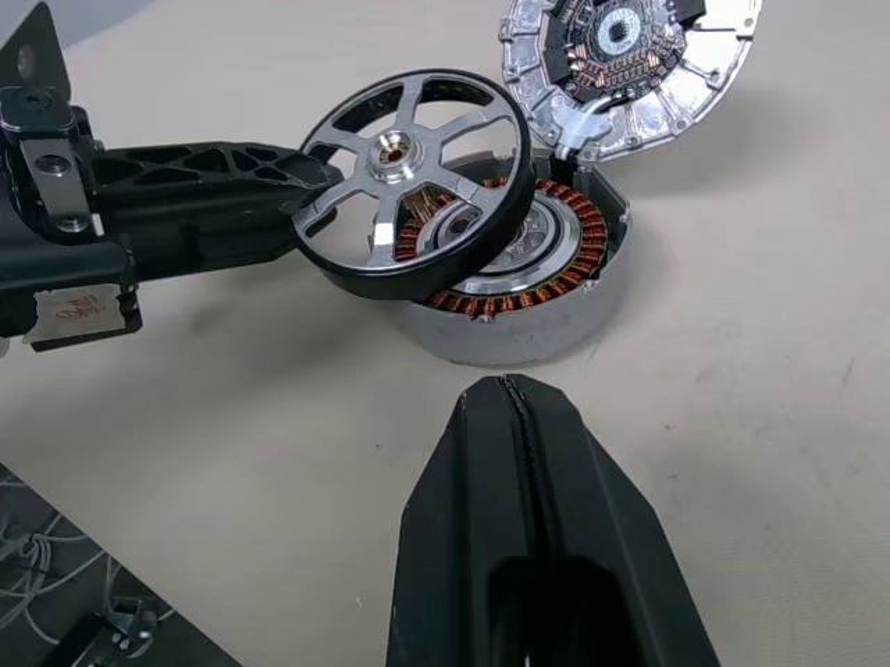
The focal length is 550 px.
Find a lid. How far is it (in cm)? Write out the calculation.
Position in the image: (609, 77)
Edge pixels: (505, 81), (732, 81)
Apparent size = 732 - 505 = 227 px
Real size: about 8.2 cm
Distance = focal length * real size / apparent size = 550 * 8.2 / 227 = 19.9 cm
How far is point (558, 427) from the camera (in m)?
0.08
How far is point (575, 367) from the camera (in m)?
0.19
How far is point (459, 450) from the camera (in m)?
0.07
